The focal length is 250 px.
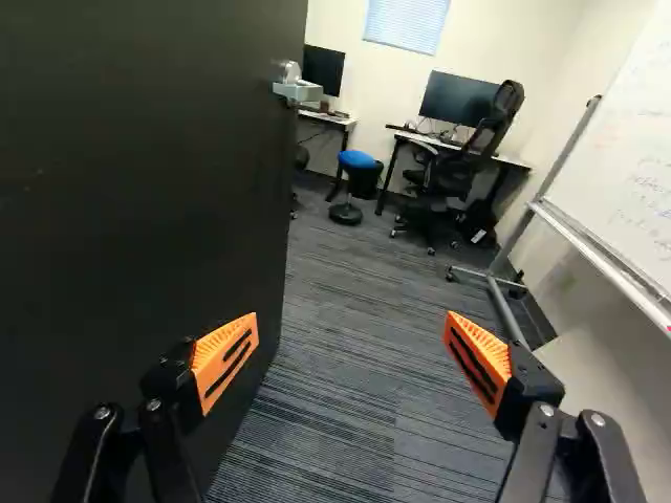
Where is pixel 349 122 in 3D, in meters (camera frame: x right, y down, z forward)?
(0.042, -1.314, 2.322)

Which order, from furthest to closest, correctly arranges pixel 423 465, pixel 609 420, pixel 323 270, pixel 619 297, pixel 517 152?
pixel 517 152
pixel 323 270
pixel 619 297
pixel 423 465
pixel 609 420

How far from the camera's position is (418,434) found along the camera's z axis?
37.12 inches

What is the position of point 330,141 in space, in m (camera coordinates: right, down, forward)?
(-0.165, -1.382, 2.848)

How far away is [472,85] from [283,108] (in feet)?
7.404

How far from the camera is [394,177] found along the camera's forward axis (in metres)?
2.913

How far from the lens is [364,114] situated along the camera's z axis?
260.5 cm

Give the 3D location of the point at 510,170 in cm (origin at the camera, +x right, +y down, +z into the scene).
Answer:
(165.3, -92.6, 247.6)

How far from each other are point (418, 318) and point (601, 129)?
1.268m

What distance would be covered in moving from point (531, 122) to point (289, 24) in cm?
274.2

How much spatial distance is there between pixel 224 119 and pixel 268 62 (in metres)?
0.176

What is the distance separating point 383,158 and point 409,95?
63.4 cm

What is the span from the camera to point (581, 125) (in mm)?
1239

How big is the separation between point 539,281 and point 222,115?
202.8 centimetres

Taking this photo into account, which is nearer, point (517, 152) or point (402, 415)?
point (402, 415)

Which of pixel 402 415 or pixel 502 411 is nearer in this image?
pixel 502 411

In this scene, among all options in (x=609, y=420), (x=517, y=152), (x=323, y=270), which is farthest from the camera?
(x=517, y=152)

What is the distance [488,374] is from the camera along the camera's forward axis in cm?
12.7

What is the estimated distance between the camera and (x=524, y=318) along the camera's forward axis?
1.639 m

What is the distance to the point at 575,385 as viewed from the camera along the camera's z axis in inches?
41.34

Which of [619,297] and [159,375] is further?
[619,297]

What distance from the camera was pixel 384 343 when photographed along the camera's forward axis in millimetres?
1268

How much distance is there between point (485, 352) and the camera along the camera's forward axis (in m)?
0.132
